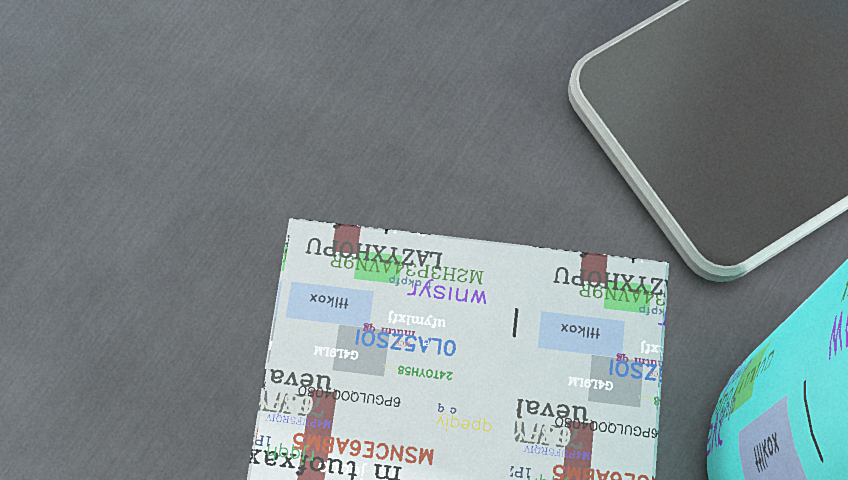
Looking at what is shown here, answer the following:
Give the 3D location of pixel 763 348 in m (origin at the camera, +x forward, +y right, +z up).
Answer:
(0.281, 0.072, -0.023)

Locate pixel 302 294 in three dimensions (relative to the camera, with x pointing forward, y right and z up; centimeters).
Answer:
(29.7, -2.7, -1.2)

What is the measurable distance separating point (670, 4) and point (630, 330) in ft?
0.334

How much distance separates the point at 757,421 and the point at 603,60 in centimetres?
11.3

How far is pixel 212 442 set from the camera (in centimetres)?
31.3

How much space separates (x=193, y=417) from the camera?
0.315 meters

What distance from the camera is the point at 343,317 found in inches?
11.63

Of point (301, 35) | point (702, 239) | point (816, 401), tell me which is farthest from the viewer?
point (301, 35)

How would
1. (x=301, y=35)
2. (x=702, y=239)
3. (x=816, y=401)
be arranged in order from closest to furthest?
(x=816, y=401), (x=702, y=239), (x=301, y=35)

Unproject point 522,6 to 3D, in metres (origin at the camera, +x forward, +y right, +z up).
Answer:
(0.351, 0.026, 0.062)

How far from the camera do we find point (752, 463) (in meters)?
0.267

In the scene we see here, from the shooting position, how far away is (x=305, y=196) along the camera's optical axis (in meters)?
0.333

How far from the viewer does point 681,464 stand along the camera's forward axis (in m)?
0.312

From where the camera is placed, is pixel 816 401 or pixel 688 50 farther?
pixel 688 50

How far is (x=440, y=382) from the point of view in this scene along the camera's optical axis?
0.955 ft

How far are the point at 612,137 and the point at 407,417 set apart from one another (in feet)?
0.302

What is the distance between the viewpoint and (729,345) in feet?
1.055

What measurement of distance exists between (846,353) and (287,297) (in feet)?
0.432

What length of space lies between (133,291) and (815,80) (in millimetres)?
179

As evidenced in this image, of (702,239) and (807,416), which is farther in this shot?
(702,239)

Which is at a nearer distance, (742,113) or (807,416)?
(807,416)

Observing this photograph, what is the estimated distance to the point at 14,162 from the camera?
0.335m
